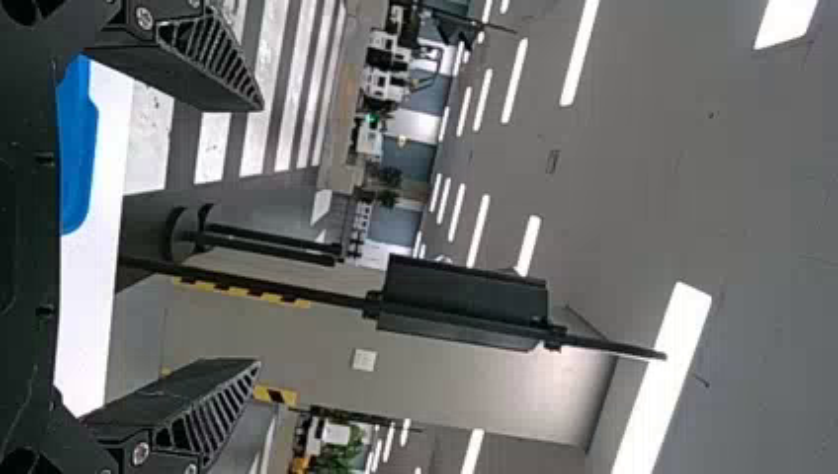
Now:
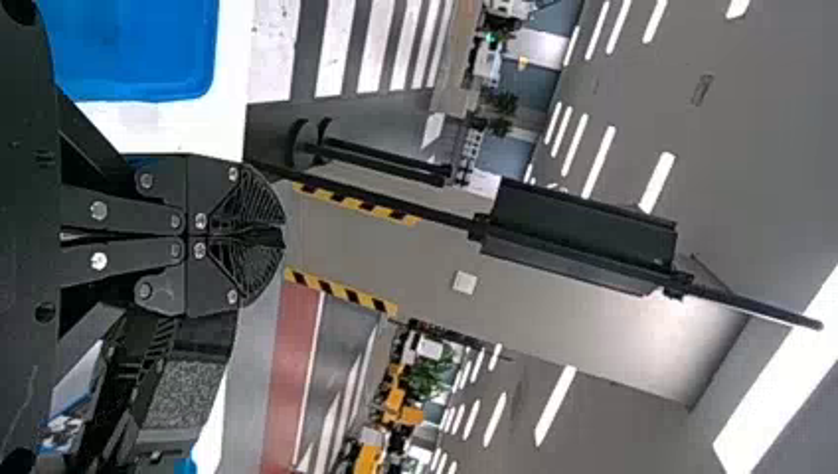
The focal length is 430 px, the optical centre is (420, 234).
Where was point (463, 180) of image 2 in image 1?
[355, 252]
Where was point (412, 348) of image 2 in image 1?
[316, 436]
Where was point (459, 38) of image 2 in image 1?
[340, 119]
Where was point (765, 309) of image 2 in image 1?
[627, 348]
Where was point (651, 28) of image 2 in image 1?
[507, 111]
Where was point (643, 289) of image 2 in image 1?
[527, 345]
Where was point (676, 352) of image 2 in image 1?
[566, 398]
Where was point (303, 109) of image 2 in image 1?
[182, 197]
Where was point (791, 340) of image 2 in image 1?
[649, 374]
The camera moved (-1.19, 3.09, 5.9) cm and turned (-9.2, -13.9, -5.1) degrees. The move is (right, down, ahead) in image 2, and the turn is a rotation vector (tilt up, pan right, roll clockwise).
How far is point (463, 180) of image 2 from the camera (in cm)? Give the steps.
Match in image 1: (355, 252)
Lens distortion: small
With the camera's turn undone = (355, 252) rotated by (9.2, 13.9, 5.1) degrees = (462, 181)
Parallax in x = 462 - 463 = -1 px, too small to triangulate
Depth by eye ≈ 1129.8 cm
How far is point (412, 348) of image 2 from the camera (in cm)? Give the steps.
Match in image 1: (316, 436)
Lens distortion: small
With the camera's turn undone = (316, 436) rotated by (9.2, 13.9, 5.1) degrees = (412, 348)
Parallax in x = 412 - 412 = 0 px, too small to triangulate
Depth by eye ≈ 905.3 cm
